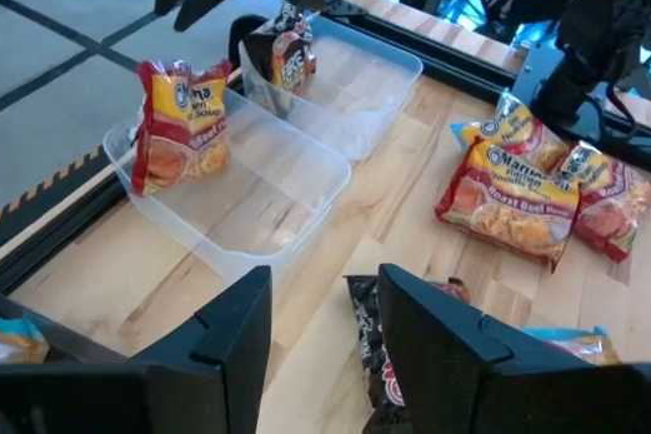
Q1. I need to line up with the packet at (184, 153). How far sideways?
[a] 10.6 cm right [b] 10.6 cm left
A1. [b] 10.6 cm left

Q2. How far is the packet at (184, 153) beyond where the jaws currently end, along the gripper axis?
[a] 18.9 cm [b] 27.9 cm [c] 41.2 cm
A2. [b] 27.9 cm

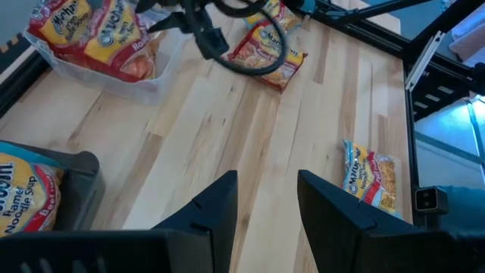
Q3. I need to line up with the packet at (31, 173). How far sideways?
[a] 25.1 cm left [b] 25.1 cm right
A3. [a] 25.1 cm left

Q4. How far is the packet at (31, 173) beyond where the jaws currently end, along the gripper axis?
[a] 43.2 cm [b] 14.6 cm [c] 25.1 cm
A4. [b] 14.6 cm

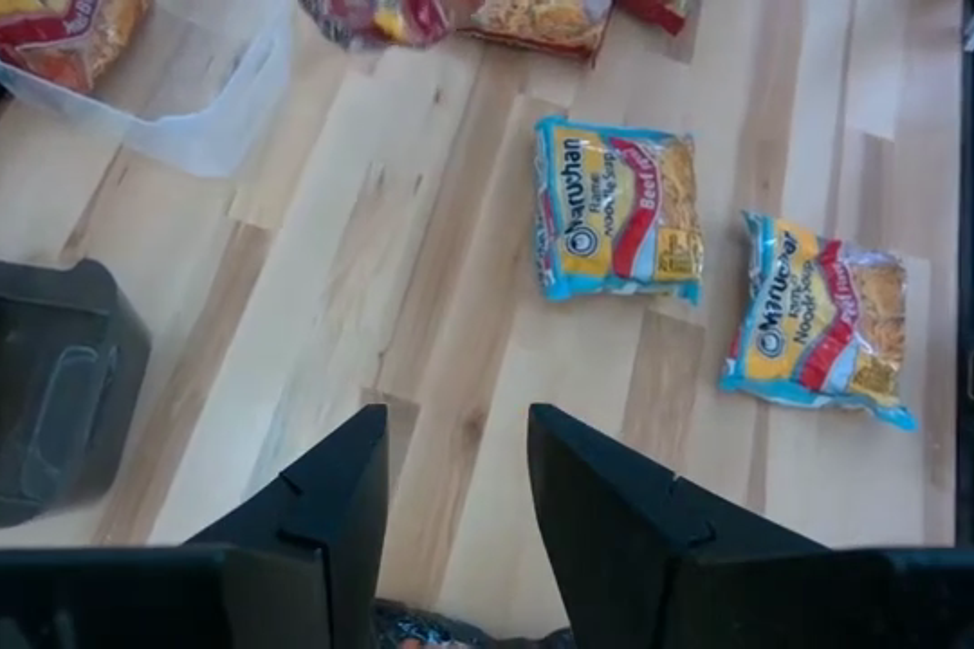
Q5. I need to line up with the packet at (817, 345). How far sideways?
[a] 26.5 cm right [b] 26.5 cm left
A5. [a] 26.5 cm right

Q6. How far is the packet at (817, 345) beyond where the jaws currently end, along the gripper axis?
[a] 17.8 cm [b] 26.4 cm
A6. [b] 26.4 cm

